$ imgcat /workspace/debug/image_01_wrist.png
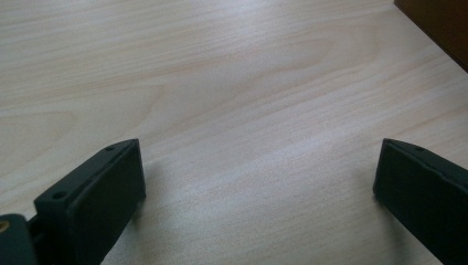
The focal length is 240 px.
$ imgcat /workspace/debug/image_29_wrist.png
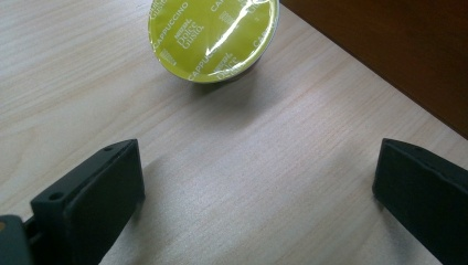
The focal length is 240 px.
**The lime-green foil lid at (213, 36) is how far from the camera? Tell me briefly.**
It's roughly 9.1 cm from the lens.

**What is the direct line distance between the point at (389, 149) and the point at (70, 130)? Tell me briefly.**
13.2 cm

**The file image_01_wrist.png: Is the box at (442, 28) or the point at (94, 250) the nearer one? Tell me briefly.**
The closer one is the point at (94, 250).

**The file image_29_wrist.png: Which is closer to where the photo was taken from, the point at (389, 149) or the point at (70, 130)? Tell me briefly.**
It looks like the point at (389, 149) is nearer.

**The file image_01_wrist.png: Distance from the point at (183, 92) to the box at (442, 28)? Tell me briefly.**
The distance is about 14.5 cm.

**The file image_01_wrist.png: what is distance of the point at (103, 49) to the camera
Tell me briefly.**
The point at (103, 49) sits about 13.6 cm away.

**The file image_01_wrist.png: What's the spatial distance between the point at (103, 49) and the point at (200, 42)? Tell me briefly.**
5.6 cm

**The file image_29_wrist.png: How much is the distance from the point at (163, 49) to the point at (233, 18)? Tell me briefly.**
It's about 3.0 cm.

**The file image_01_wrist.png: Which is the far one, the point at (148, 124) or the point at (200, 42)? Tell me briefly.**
the point at (200, 42)

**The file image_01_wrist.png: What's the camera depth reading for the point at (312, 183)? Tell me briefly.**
That's 10.0 cm.

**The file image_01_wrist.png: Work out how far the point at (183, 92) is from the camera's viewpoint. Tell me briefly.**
It's 12.1 cm away.

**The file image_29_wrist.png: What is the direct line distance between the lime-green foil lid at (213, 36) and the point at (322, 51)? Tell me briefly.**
About 7.2 cm apart.

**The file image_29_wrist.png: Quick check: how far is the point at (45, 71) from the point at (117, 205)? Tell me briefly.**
Somewhere around 10.2 cm.

